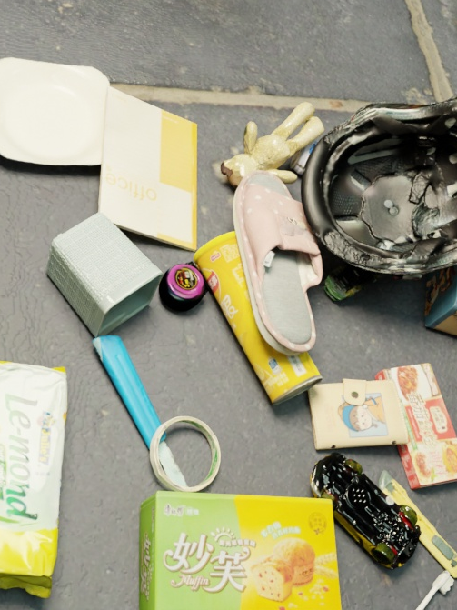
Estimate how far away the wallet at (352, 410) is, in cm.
103.3
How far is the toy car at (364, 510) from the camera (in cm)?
97.9
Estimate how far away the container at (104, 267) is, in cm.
99.1
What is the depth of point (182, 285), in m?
1.021
